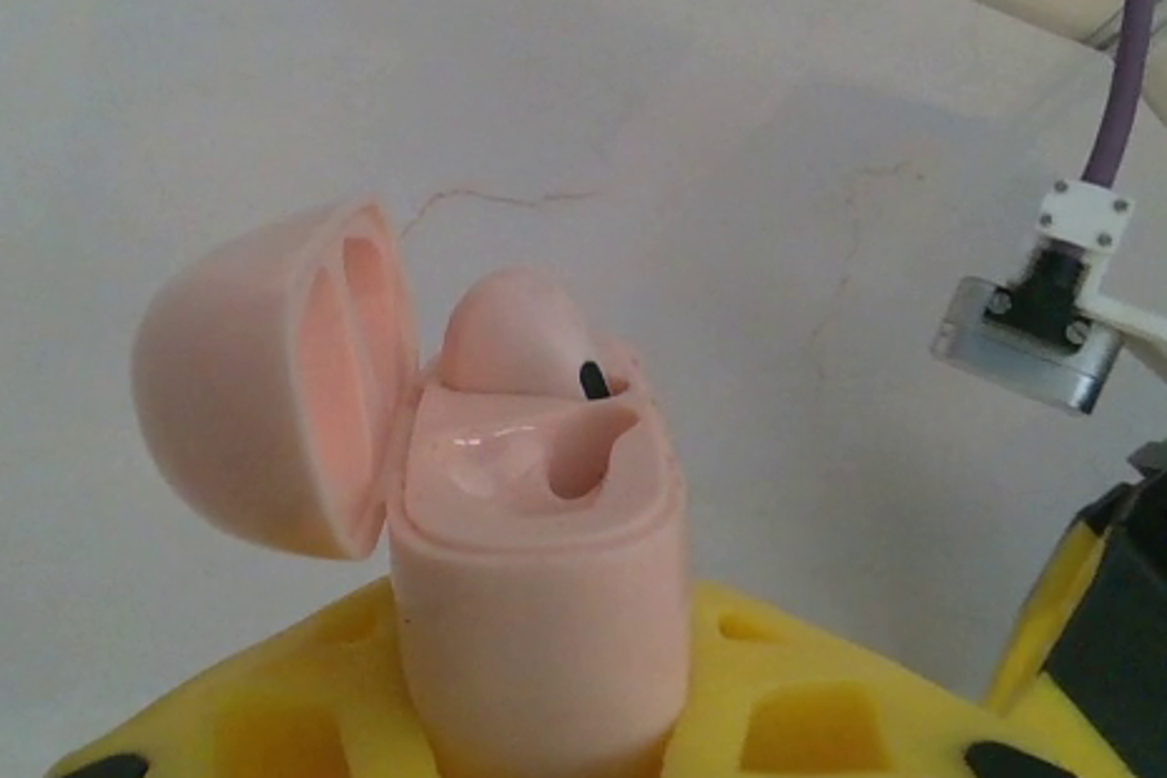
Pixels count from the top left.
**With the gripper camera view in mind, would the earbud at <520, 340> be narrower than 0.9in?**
yes

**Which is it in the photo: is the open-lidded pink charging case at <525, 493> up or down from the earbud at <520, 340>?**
down

